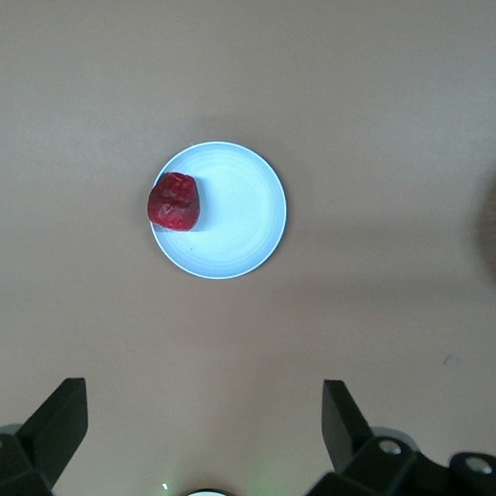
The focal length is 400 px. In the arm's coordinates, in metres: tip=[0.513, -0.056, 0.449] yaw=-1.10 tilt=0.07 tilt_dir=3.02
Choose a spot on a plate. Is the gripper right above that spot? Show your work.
Plate: at (237, 233)
Going straight down, the gripper lands at: (234, 251)
Gap right in the picture ≈ 0.005 m
Gap up in the picture ≈ 0.028 m
Picture right, in the arm's axes = (cos(yaw), sin(yaw)) = (cos(-1.10), sin(-1.10)) = (0.454, -0.891)
Picture up, in the arm's axes = (-sin(yaw), cos(yaw)) = (0.891, 0.454)
Move = gap right × picture right + gap up × picture up = 0.005 × (0.454, -0.891) + 0.028 × (0.891, 0.454) = (0.027, 0.008) m
Target = tip + move = (0.513, -0.056) + (0.027, 0.008) = (0.540, -0.048) m
Distance to move = √(0.027² + 0.008²) = 0.028 m
Lined up (within 0.02 m)? 0.028 ≥ 0.02, so no
